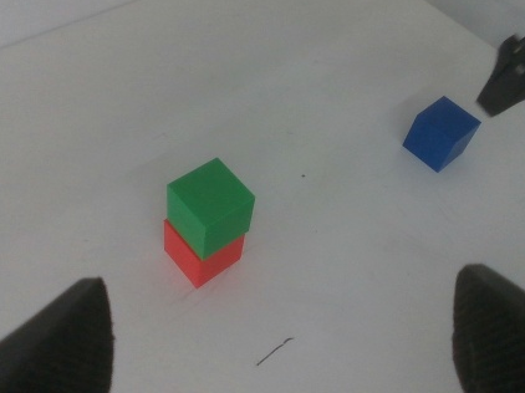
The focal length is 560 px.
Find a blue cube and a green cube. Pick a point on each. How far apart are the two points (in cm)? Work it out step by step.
Blue cube: at (444, 127), depth ≈ 57.8 cm
Green cube: at (209, 198), depth ≈ 43.9 cm
Difference in the image plane ≈ 23.5 cm
Depth difference = 57.8 − 43.9 = 13.9 cm
Total distance = √(difference in the image plane² + depth difference²) = √(23.5² + 13.9²) = 27.3 cm
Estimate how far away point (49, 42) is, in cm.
67.8
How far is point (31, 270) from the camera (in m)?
0.498
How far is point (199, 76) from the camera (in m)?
0.673
